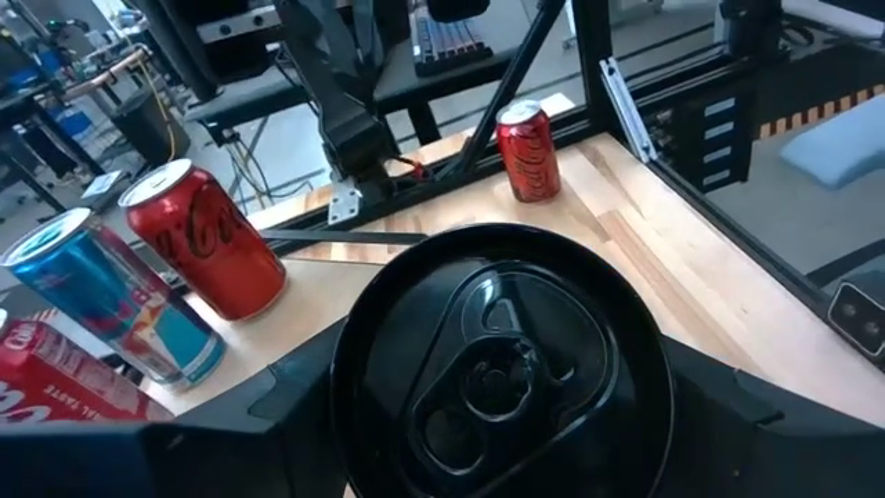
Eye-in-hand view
My hand camera: how far up or down to the Coke can seen at column 60, row 386 from my aim?
Down by 8.8 cm
Could you tell me how far to the left or right the blue can seen at column 69, row 260 is from the fingers?
Left by 22.6 cm
How far forward along the tool axis does the red can seen at column 185, row 219 sit relative to the gripper's fingertips?
19.4 cm
Which direction, left or right, aligns the end effector with the red can seen at column 185, row 219?
Left
What advance is still needed to bring the fingertips level with the blue can seen at column 69, row 260?
13.9 cm
For alignment with the Coke can seen at column 60, row 386, would you move the gripper left or right?
Left
Determine if the end effector, advanced 6 cm along its pointing direction, would still be short of the Coke can seen at column 60, row 386. Reply YES or NO.
YES
